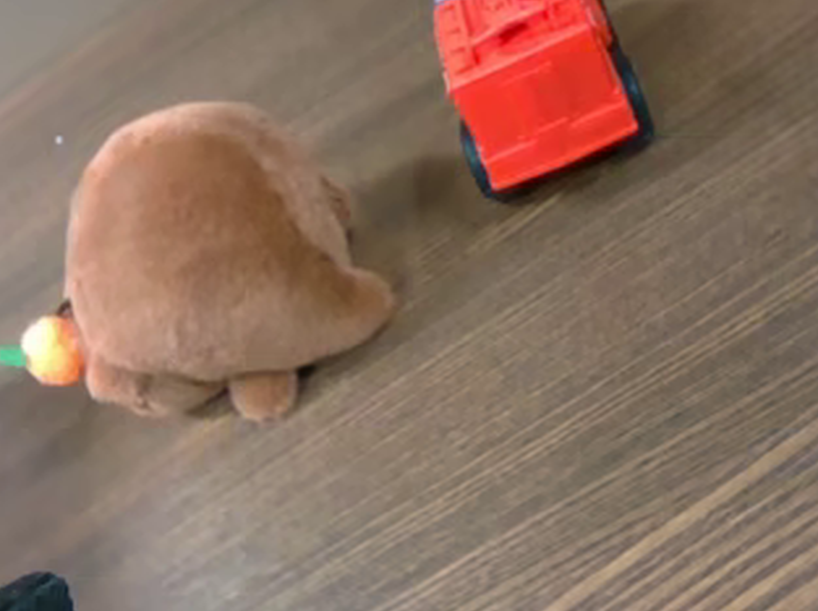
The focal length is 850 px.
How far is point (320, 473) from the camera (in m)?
0.274
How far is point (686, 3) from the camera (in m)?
0.337
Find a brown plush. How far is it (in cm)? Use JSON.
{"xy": [220, 296], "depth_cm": 25.5}
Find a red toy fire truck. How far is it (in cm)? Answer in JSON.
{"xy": [539, 77], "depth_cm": 25.0}
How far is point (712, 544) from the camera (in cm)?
21.2
